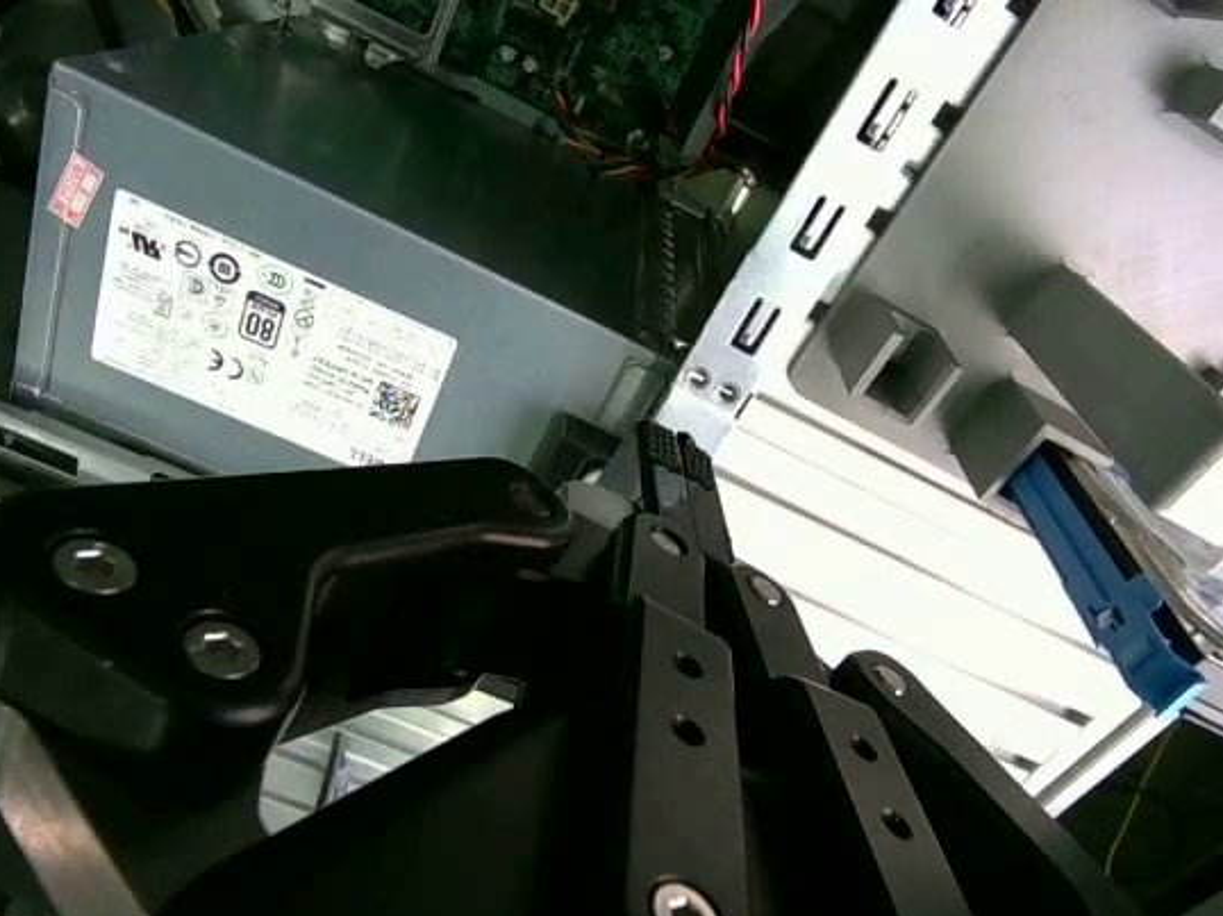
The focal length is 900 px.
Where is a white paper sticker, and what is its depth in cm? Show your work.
Position in the image: (203, 317)
Edges: (102, 272), (431, 411)
Span in the image = √((431 − 102)² + (411 − 272)²) = 357 px
Physical span ≈ 7.8 cm
Depth = focal length × physical span ÷ span in the image = 900 × 7.8 ÷ 357 = 19.7 cm
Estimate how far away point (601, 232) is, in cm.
25.1
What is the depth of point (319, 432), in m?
0.216
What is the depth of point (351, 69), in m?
0.263
